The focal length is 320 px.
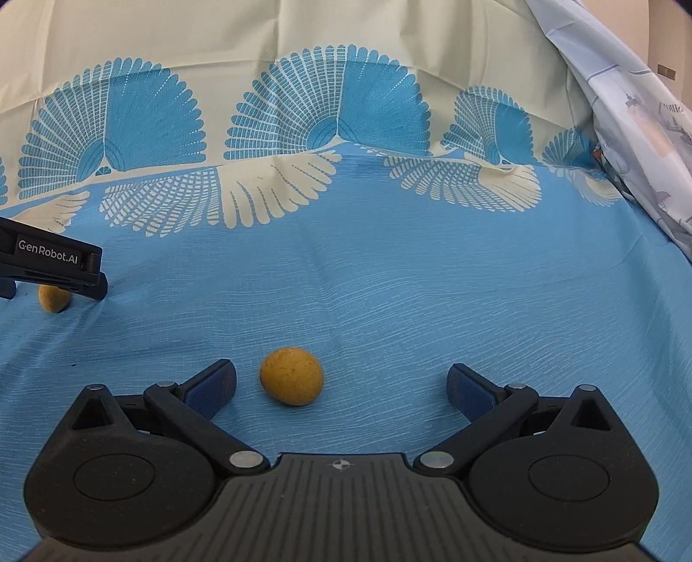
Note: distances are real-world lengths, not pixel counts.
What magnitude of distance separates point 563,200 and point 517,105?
0.238 metres

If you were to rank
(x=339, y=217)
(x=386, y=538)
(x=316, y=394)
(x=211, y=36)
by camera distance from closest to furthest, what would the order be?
(x=386, y=538), (x=316, y=394), (x=339, y=217), (x=211, y=36)

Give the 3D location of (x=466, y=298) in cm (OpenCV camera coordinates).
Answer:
(7.5, 0.5, 18.7)

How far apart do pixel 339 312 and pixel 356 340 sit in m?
0.022

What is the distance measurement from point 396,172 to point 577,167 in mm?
497

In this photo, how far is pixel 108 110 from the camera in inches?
10.21

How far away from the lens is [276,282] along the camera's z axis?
0.188 metres

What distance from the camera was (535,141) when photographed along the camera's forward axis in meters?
0.496

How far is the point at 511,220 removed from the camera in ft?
0.929

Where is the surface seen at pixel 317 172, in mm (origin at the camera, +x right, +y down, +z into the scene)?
(-25, -111, 293)

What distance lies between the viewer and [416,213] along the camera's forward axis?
0.267 meters

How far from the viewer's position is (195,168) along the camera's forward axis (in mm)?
316

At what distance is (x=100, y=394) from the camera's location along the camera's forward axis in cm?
7.2

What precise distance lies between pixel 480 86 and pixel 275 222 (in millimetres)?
424

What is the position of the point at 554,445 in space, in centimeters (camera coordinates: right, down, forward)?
(4.6, 3.4, 5.4)

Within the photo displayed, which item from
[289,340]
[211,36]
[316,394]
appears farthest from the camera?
[211,36]

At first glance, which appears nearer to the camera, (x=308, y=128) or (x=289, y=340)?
(x=289, y=340)

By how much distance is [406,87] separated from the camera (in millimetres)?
345

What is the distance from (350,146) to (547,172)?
299mm

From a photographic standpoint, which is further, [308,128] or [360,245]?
[308,128]

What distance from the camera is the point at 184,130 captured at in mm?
308

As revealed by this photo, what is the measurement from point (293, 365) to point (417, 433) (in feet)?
0.190
